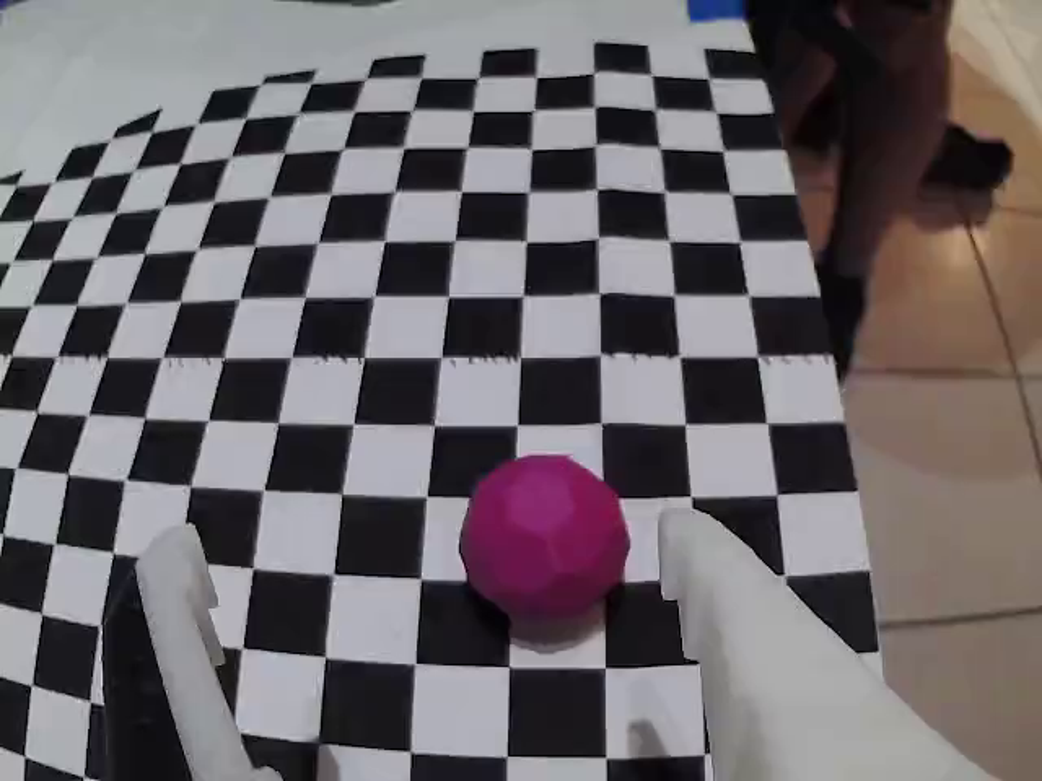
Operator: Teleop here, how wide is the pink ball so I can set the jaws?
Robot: 3.2 cm
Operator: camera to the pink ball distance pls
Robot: 16.2 cm
